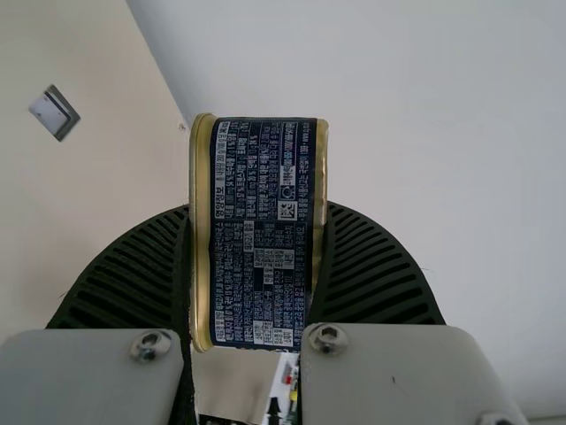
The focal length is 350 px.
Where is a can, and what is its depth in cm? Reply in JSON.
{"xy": [258, 168], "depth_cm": 11.5}
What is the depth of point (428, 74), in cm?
55.6
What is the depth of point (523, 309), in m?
0.999
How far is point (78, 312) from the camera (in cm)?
8.1
